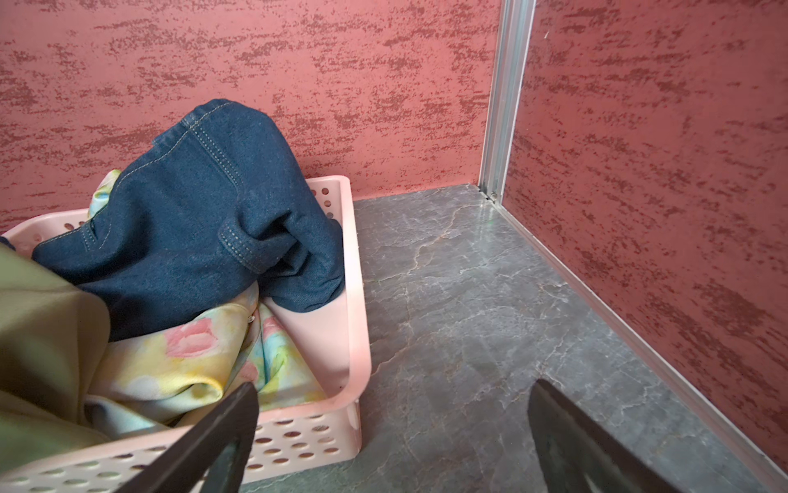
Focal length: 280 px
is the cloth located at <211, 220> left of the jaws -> Yep.
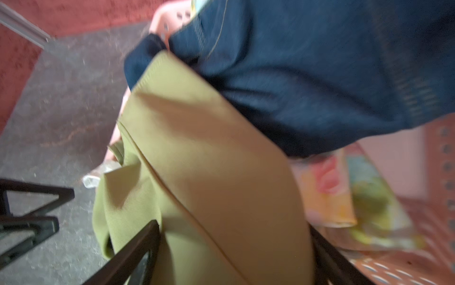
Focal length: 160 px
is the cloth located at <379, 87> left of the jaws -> Nope.
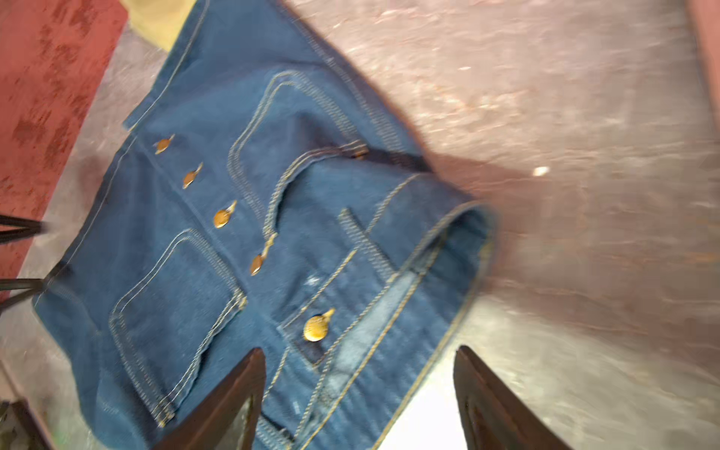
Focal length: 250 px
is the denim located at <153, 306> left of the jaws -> Yep.
